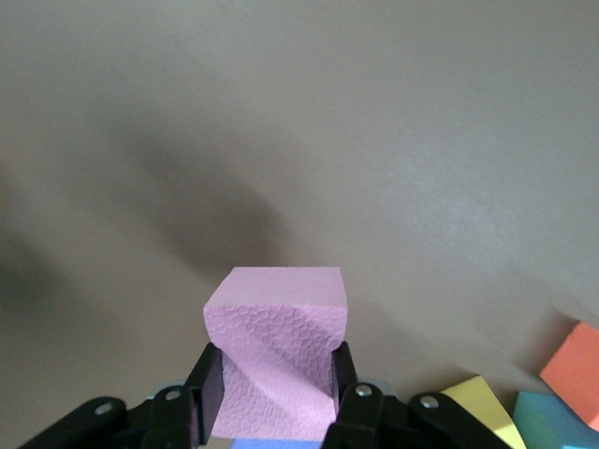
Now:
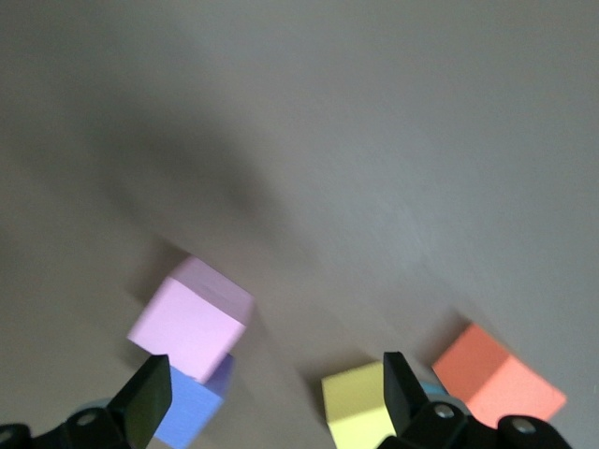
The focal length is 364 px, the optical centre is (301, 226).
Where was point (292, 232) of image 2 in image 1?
[362, 255]
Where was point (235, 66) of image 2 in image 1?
[276, 101]
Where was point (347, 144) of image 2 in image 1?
[404, 155]
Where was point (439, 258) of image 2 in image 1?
[527, 257]
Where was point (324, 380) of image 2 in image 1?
hidden
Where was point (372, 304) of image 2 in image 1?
[460, 316]
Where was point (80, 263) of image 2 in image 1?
[163, 318]
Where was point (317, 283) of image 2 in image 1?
[397, 303]
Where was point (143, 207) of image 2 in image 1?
[211, 255]
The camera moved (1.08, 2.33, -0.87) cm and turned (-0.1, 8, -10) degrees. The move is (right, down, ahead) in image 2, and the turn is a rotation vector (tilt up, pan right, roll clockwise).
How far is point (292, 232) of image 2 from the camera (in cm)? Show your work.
In image 1: (362, 255)
Lens distortion: small
Corrected for the turn = (362, 255) rotated by (0.1, -8, 10) degrees = (305, 260)
Disparity in y = 260 - 232 = 28 px
Pixels from centre = 260 - 226 = 34 px
Depth = (focal length · move down - pixels from centre · move ahead) / disparity = (364 · 2.33 - 34 · (-0.87)) / 28 = (848.12 - (-29.58)) / 28 = 877.7 / 28 = 31.3 cm
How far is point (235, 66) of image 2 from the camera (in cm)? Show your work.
In image 1: (276, 101)
Lens distortion: small
Corrected for the turn = (276, 101) rotated by (0.1, -8, 10) degrees = (247, 91)
Disparity in y = 91 - 66 = 25 px
Pixels from centre = 91 - 226 = -135 px
Depth = (focal length · move down - pixels from centre · move ahead) / disparity = (364 · 2.33 - (-135) · (-0.87)) / 25 = (848.12 - 117.45) / 25 = 730.67 / 25 = 29.2 cm
